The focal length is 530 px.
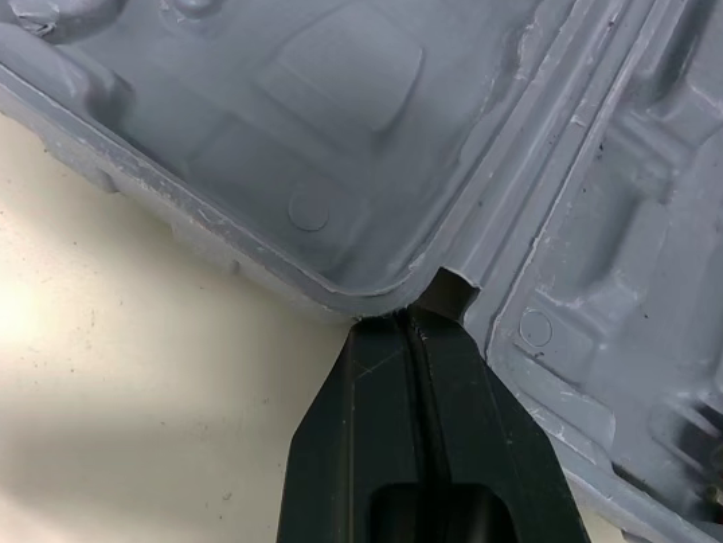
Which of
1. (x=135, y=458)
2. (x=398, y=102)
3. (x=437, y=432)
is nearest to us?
(x=437, y=432)

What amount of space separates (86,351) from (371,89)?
0.243ft

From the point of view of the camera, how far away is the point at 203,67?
0.335 ft

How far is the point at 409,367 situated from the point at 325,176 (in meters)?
0.044

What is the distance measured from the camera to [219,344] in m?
0.093

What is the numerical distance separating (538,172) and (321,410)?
63mm

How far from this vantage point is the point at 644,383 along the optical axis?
0.108 metres

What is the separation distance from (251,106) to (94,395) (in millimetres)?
60

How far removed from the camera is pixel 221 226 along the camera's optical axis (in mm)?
81

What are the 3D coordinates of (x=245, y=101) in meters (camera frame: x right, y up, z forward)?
(-0.023, 0.033, 0.103)

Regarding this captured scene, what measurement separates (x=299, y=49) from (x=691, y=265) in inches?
3.94

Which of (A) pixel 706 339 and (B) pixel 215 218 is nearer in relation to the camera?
(B) pixel 215 218

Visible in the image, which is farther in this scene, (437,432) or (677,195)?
(677,195)

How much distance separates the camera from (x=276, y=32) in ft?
0.355

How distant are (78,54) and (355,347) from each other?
0.072 m

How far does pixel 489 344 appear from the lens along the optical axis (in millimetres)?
86

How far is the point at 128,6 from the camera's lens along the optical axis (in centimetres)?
9.9

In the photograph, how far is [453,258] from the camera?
3.52 inches

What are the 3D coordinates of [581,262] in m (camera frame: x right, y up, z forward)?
(0.046, 0.002, 0.110)

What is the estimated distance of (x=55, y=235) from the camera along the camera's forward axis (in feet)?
0.298

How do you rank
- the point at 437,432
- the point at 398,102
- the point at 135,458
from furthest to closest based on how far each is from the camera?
the point at 398,102 → the point at 135,458 → the point at 437,432

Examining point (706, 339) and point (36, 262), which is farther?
point (706, 339)

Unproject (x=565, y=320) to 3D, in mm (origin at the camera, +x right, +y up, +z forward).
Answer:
(41, -10, 106)
